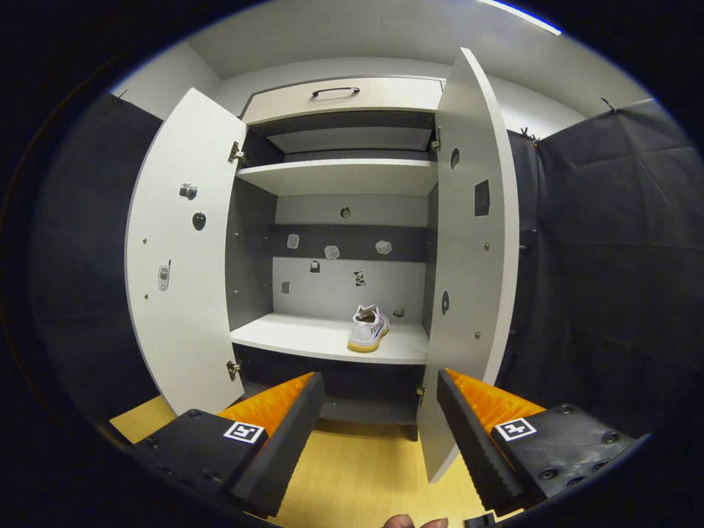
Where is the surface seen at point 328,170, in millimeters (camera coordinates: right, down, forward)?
(-57, -242, 498)

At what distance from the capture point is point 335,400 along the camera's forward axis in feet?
1.71

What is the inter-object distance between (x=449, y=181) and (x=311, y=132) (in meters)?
0.44

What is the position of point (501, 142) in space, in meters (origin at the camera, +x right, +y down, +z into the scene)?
(0.134, -0.132, 0.159)

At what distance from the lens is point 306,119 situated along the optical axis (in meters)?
0.47

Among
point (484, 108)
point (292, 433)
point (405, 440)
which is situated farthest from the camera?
point (405, 440)

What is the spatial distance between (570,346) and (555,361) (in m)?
0.12

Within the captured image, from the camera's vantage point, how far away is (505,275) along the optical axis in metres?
0.16

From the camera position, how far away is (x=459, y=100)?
23.5 cm

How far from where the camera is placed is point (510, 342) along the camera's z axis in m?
0.90

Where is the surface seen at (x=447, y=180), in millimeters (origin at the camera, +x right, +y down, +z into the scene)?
(154, -158, 342)

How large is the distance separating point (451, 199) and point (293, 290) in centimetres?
59.7

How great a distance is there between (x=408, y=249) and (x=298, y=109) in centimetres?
55.2

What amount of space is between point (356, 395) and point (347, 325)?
23.1 centimetres

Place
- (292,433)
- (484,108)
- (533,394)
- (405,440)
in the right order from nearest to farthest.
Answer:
(292,433), (484,108), (405,440), (533,394)

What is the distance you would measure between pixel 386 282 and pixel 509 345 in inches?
31.01

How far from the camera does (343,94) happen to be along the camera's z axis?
421mm

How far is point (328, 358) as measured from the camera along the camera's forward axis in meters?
0.46

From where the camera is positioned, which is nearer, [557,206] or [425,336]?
[425,336]

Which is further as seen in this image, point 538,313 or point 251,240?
point 538,313

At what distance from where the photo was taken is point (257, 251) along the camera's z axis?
660 mm

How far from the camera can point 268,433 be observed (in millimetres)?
72

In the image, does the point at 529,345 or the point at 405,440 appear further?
the point at 529,345
